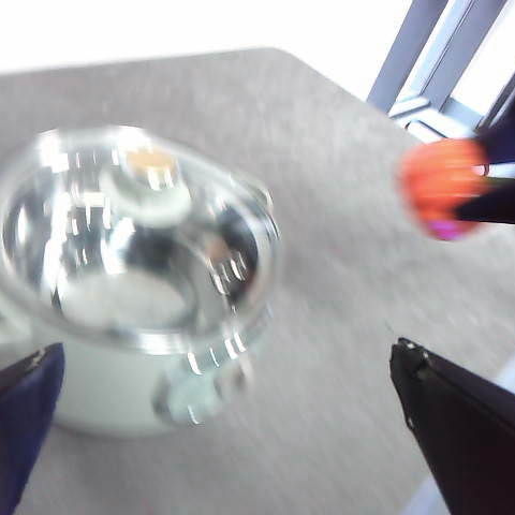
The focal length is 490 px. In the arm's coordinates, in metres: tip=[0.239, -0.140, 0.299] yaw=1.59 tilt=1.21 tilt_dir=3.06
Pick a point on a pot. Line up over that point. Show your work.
Pot: at (115, 312)
Going straight down, the gripper lands: below the image
Offset right in the image ≈ -0.049 m
Offset up in the image ≈ 0.245 m
Image right, in the arm's axes = (cos(yaw), sin(yaw)) = (cos(1.59), sin(1.59)) = (-0.019, 1.000)
Image up, in the arm's axes = (-sin(yaw), cos(yaw)) = (-1.000, -0.019)
Move = offset right × image right + offset up × image up = -0.049 × (-0.019, 1.000) + 0.245 × (-1.000, -0.019) = (-0.244, -0.054) m
Target = tip + move = (0.239, -0.140) + (-0.244, -0.054) = (-0.005, -0.194) m
Distance to move = √((-0.244)² + (-0.054)²) = 0.250 m
Already lined up (within 0.02 m)? 0.250 ≥ 0.02, so no
